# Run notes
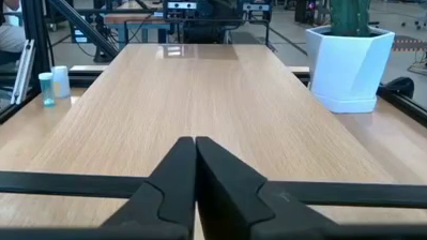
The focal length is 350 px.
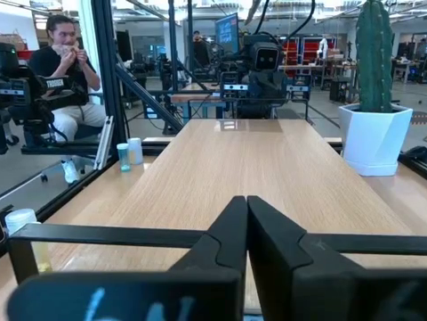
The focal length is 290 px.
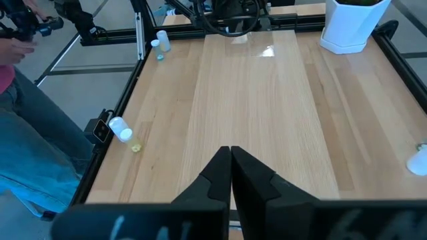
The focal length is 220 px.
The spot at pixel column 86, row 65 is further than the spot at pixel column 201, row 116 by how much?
The spot at pixel column 86, row 65 is farther by 202.7 centimetres.
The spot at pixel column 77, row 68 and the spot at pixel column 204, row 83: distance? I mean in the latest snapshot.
approx 248.9 centimetres
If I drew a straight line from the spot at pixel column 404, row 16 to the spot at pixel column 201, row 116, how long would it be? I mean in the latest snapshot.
About 292.6 centimetres, straight-line.
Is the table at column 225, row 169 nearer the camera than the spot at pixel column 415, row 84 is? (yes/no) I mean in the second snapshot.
yes
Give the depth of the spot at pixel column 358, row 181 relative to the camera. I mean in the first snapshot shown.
Its depth is about 18.5 centimetres.
